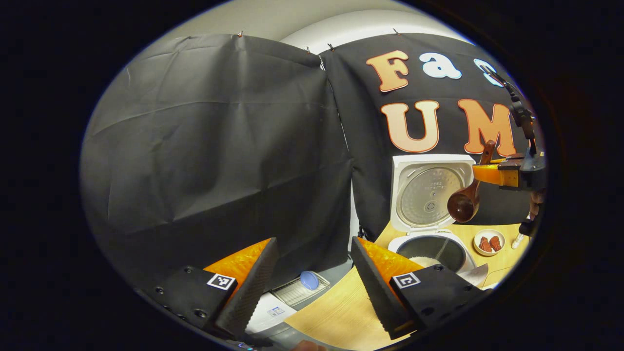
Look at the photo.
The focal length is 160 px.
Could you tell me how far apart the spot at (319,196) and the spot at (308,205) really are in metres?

0.094m

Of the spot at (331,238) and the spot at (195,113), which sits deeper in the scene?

the spot at (331,238)

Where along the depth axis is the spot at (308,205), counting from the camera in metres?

0.797m

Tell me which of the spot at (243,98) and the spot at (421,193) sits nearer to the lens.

the spot at (421,193)

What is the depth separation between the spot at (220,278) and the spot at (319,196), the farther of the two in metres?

0.797m

